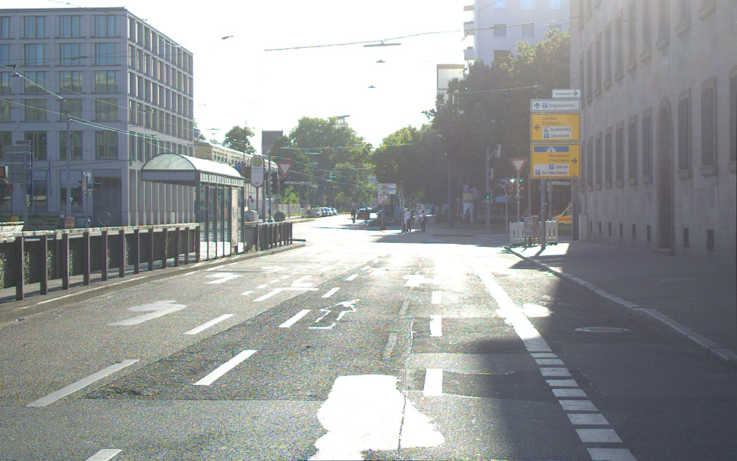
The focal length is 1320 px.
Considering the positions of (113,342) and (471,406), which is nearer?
(471,406)

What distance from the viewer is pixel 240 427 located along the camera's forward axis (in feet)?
30.8

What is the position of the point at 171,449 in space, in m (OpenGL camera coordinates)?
(-1.25, -1.43, -8.46)

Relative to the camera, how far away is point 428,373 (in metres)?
12.7

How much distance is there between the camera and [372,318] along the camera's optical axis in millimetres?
19346

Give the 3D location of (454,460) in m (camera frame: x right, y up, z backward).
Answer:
(0.55, -1.45, -8.15)

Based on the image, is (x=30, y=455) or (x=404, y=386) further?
(x=404, y=386)

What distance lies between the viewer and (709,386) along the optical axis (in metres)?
11.8

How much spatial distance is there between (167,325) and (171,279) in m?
11.1

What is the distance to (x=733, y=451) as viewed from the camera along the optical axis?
8604mm

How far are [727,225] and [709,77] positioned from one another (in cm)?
454

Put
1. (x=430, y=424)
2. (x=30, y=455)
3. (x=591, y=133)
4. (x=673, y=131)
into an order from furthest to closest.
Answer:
(x=591, y=133) → (x=673, y=131) → (x=430, y=424) → (x=30, y=455)

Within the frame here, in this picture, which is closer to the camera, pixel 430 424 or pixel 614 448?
pixel 614 448

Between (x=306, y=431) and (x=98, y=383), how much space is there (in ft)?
9.94

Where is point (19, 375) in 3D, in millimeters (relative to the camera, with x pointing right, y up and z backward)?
(-3221, -1376, -12229)

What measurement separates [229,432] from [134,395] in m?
2.07

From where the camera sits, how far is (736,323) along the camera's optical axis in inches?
666

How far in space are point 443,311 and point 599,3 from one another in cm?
4301

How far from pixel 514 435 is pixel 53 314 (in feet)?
38.9

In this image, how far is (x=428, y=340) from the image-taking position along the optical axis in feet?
52.0

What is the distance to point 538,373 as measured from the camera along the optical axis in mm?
12632

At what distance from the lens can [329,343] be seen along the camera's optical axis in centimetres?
1557

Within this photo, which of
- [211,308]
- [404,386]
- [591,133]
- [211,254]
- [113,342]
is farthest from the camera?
[591,133]
